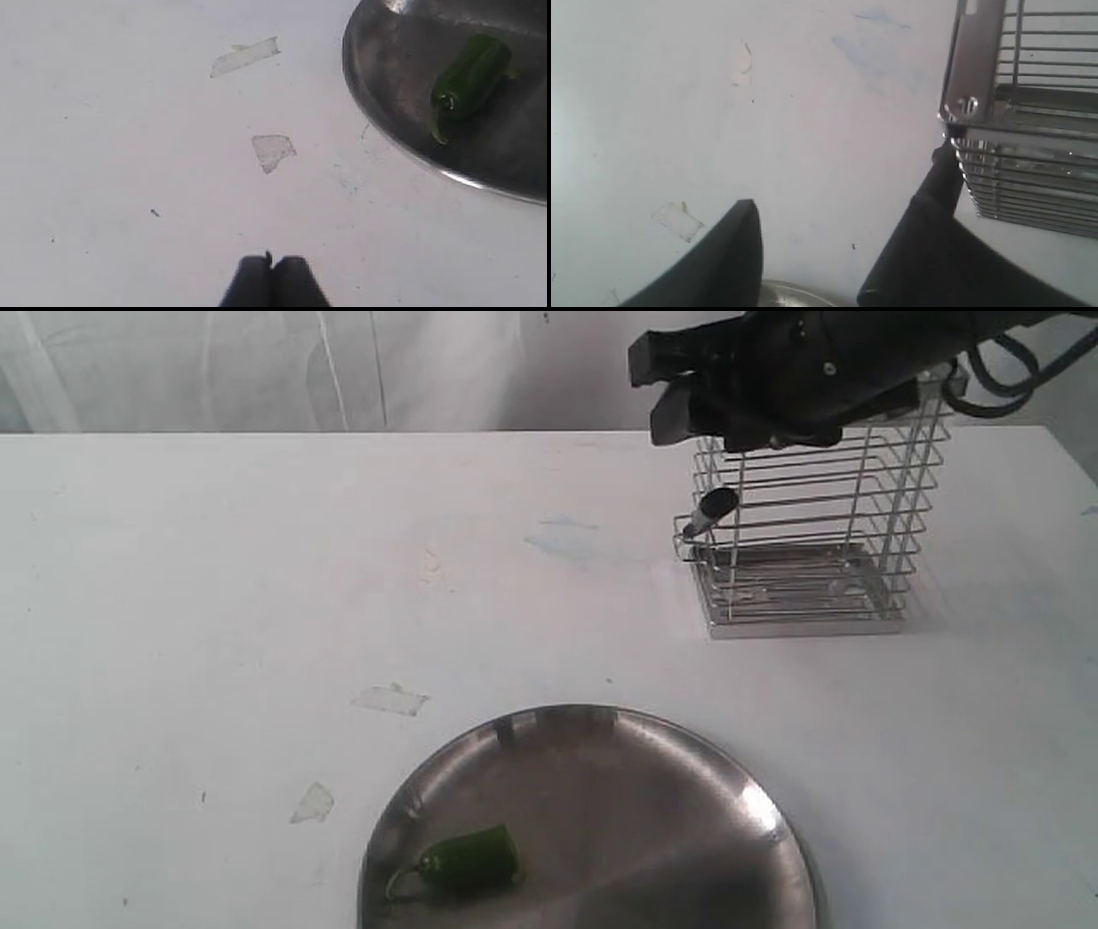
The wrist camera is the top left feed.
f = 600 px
**How far is it, along the gripper's heading, from the fingertips to the vegetable seen at (469, 78), in millimetres? No need to be exact. Number only.**
196

**Fingertips to the plate seen at (365, 106), what's the distance, in millimetres? No need to be exact. Number only.**
221

**Which side of the fingers is the vegetable seen at (469, 78) on, and how far over, in millimetres? No need to be exact. Number only. Count right as positive.**
+102

